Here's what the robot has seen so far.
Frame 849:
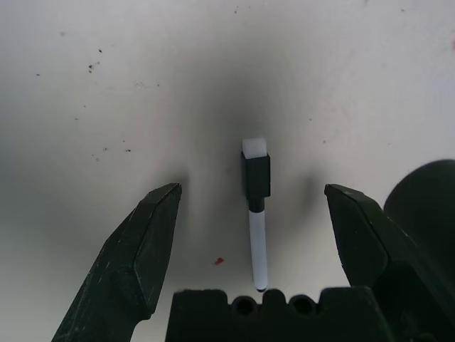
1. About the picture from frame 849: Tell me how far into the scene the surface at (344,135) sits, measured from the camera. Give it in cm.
14.2 cm.
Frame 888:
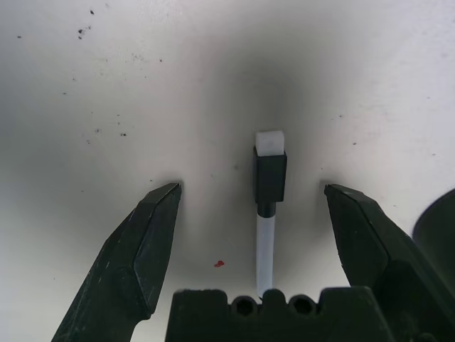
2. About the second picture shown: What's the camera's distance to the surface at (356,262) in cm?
9.6 cm.
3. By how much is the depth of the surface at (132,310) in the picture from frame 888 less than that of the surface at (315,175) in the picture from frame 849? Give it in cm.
7.1 cm.
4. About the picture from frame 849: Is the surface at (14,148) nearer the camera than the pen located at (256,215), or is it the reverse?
The surface at (14,148).
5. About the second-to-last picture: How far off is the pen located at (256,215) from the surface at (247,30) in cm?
9.1 cm.
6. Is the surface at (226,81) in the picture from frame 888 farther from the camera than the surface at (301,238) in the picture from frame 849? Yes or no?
No.
